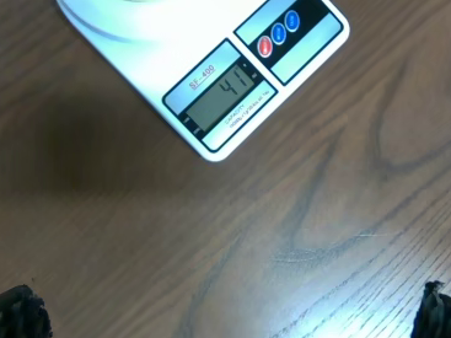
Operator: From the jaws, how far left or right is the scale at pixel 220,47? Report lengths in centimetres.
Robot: 0.9 centimetres to the left
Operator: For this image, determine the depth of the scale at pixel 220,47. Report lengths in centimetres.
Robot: 29.2 centimetres
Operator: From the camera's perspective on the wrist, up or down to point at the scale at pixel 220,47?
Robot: up
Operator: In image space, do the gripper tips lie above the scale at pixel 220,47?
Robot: no
